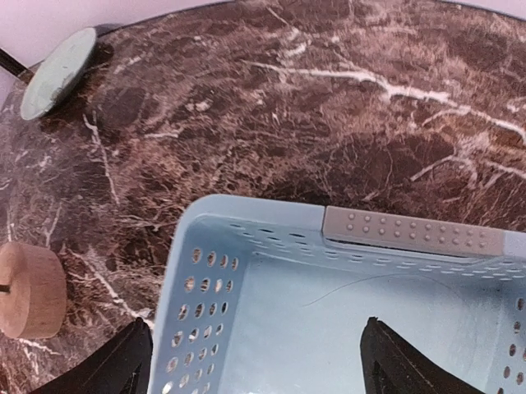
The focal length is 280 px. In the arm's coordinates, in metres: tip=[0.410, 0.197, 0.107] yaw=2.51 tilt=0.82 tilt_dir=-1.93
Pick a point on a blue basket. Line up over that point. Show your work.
Blue basket: pixel (274, 286)
Going straight down, the gripper lands at: (294, 317)
Gap right in the picture ≈ -0.014 m
Gap up in the picture ≈ 0.022 m
Picture right, in the arm's axes = (cos(yaw), sin(yaw)) = (cos(2.51), sin(2.51)) = (-0.807, 0.590)
Picture up, in the arm's axes = (-sin(yaw), cos(yaw)) = (-0.590, -0.807)
Move = gap right * picture right + gap up * picture up = -0.014 * (-0.807, 0.590) + 0.022 * (-0.590, -0.807) = (-0.002, -0.026) m
New position = tip + move = (0.410, 0.197) + (-0.002, -0.026) = (0.408, 0.171) m
Length of the move = sqrt((-0.002)^2 + (-0.026)^2) = 0.026 m
Lined up to begin with (within 0.02 m)? 0.026 >= 0.02, so no
